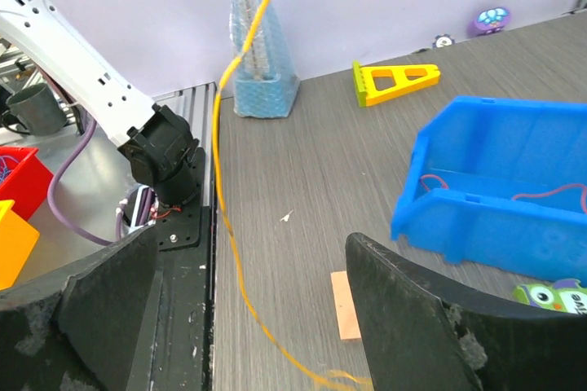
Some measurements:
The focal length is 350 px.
> If the gripper moved right, as seen from its wrist camera, would that carry it toward the green owl toy at column 563, row 296?
yes
> Hooking the green owl toy at column 563, row 296 and towing it rightward across the picture would take it which way, away from the centre or toward the centre?
away from the centre
